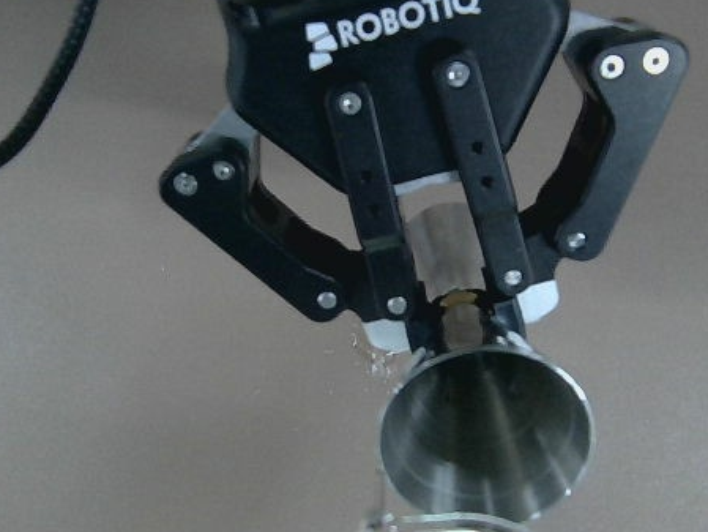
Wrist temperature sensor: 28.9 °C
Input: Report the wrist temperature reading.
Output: The wrist temperature reads 28.9 °C.
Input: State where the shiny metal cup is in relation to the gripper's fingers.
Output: Held between the fingertips
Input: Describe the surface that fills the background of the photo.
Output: It is a plain, brownish-grey surface.
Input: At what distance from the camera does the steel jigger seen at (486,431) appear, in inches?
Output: Depth: 6.9 inches.
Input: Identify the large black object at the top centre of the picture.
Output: It is a black Robotiq robot gripper.
